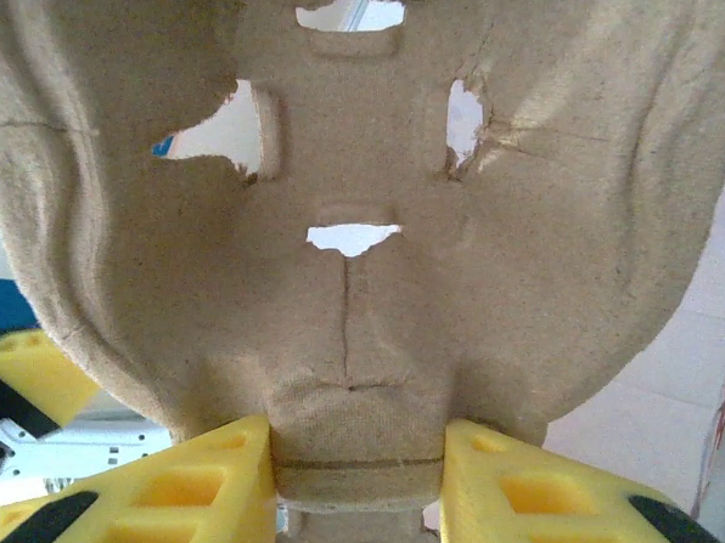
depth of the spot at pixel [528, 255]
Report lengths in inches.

3.6 in.

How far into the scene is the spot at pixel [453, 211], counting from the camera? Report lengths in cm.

About 10.3 cm.

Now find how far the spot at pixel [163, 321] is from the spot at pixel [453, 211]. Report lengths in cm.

6.2 cm

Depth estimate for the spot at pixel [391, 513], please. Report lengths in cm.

Roughly 9.7 cm.

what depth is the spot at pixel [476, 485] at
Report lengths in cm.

That's 6.6 cm.

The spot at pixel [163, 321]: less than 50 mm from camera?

no

